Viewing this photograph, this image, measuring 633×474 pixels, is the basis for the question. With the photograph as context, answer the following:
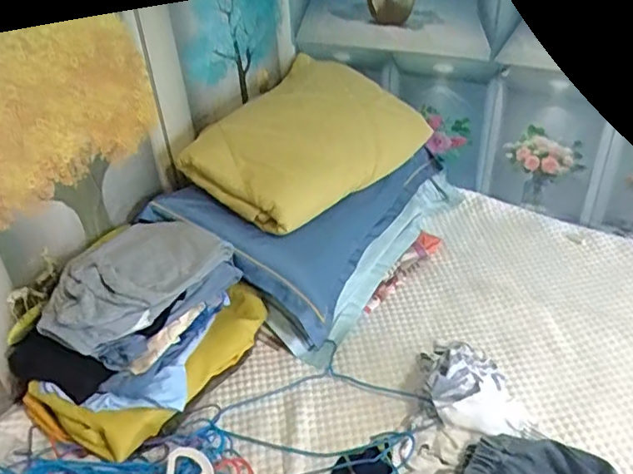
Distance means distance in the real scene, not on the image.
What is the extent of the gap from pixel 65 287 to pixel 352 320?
0.596 meters

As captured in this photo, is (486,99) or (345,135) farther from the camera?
(486,99)

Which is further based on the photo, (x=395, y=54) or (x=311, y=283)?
(x=395, y=54)

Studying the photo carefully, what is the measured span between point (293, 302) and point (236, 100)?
0.577 meters

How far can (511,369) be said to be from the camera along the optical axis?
1197 mm

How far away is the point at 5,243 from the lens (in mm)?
1117

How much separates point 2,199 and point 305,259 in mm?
570

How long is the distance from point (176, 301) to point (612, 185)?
1.059 meters

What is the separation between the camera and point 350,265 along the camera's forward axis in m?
1.319

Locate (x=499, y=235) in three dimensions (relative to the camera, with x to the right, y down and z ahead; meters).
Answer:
(0.470, -0.003, 1.530)

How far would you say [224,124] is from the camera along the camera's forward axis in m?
1.171

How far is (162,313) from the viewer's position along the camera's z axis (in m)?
1.049

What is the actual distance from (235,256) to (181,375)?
24.4cm

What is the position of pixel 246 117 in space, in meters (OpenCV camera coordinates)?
(-0.141, -0.239, 1.191)

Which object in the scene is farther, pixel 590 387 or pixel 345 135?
pixel 345 135

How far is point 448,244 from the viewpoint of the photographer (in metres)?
1.488

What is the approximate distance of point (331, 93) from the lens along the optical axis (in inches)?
51.86

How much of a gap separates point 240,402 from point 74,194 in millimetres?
513

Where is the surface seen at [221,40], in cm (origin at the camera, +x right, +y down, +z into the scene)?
(-20.8, -42.9, 129.6)

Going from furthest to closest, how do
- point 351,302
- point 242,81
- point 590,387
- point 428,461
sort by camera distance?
point 242,81 → point 351,302 → point 590,387 → point 428,461

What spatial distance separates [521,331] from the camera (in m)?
1.291

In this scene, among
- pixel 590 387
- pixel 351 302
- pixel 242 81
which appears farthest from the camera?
pixel 242 81

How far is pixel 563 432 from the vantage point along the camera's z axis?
1.065 meters
